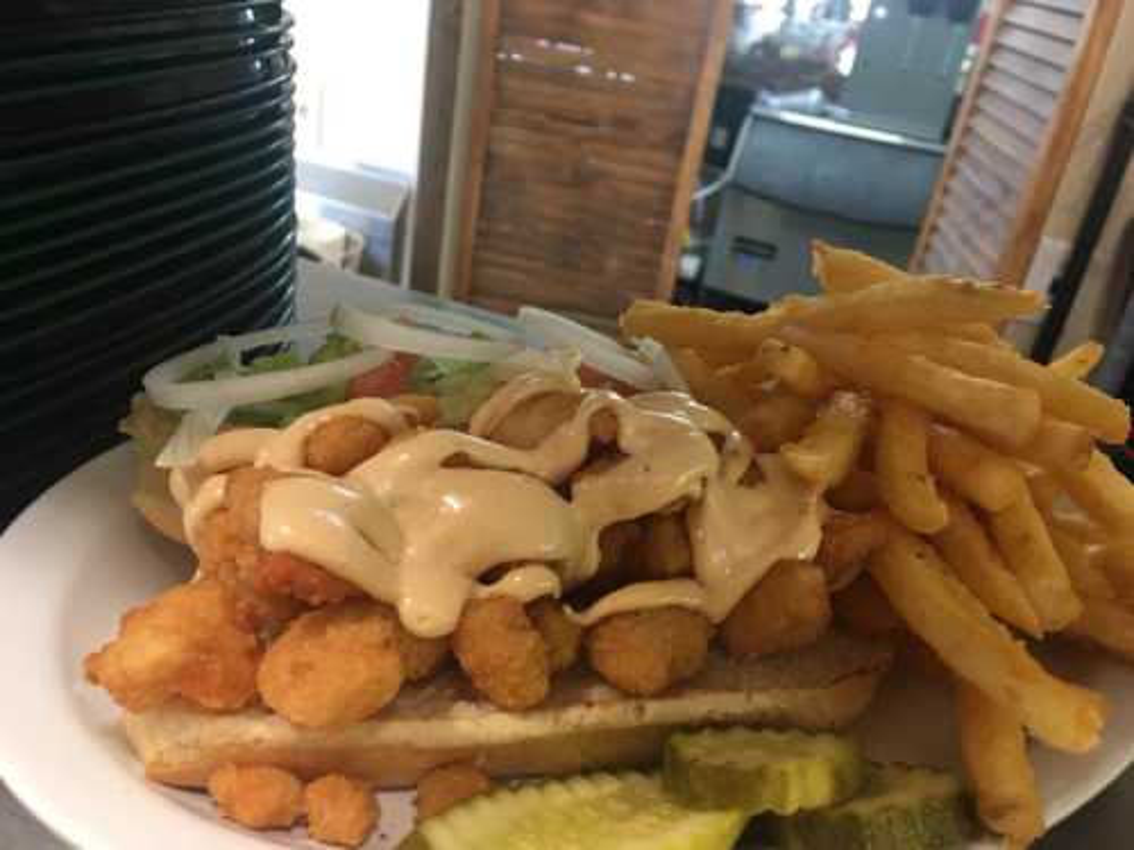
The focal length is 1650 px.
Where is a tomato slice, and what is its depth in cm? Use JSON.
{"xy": [384, 379], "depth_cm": 39.3}
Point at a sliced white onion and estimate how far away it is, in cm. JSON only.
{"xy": [250, 384], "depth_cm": 36.9}
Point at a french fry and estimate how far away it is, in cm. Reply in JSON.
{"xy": [833, 313], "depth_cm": 37.1}
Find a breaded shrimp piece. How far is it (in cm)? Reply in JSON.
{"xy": [180, 651], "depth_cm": 31.3}
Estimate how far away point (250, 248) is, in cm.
41.1
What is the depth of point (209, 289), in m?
0.397
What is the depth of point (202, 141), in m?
0.376
